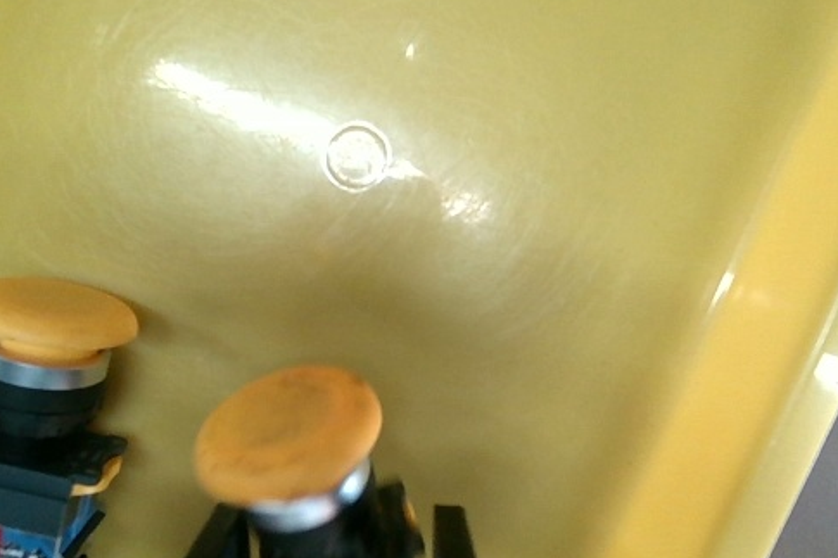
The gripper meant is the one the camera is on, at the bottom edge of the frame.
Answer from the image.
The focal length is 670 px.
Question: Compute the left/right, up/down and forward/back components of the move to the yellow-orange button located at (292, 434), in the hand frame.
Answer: left by 9mm, then up by 35mm, then back by 22mm

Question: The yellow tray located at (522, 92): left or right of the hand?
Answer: right

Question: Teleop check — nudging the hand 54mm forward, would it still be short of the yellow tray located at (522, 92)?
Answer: no

